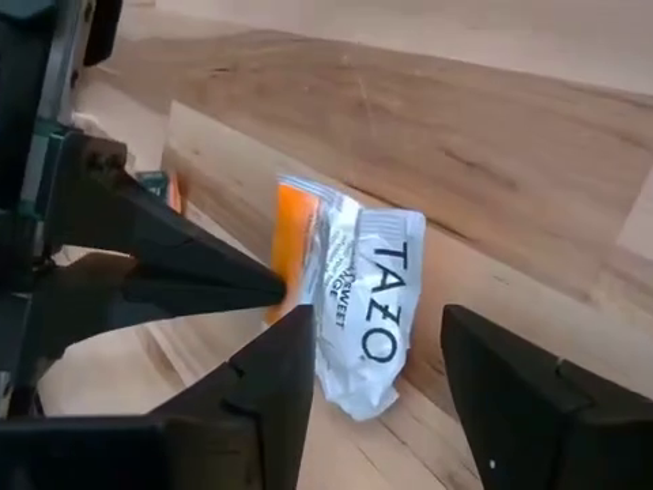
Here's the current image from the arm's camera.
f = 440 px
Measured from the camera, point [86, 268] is 144 millimeters away.
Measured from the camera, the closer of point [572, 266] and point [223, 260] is point [572, 266].
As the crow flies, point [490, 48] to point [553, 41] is 16 millimeters.
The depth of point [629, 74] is 91 millimeters.
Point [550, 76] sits 103 millimeters from the camera.
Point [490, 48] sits 115 millimeters from the camera.
